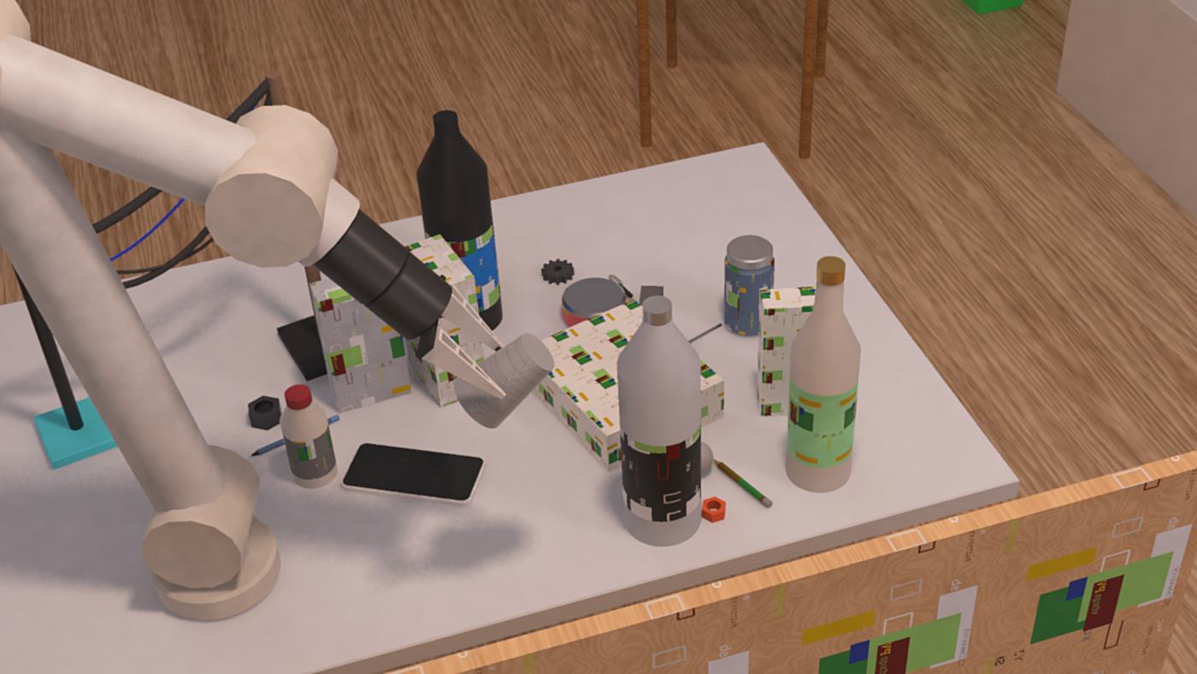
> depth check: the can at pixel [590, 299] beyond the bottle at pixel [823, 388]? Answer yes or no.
yes
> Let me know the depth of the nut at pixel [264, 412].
From the lens, the nut at pixel [264, 412] is about 1.95 metres away.
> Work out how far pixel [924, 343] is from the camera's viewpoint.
The distance between the camera and pixel [924, 343] comes out to 3.14 metres.
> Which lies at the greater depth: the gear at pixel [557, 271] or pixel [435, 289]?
Between the gear at pixel [557, 271] and pixel [435, 289], the object deeper in the scene is the gear at pixel [557, 271].
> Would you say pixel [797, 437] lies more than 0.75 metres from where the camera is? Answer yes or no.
yes
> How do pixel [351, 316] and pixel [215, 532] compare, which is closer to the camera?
Looking at pixel [351, 316] and pixel [215, 532], the camera sits closer to pixel [215, 532].
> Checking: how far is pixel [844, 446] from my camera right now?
Measured from the camera, pixel [844, 446] is 1.76 metres away.
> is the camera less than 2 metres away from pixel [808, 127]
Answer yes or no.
no
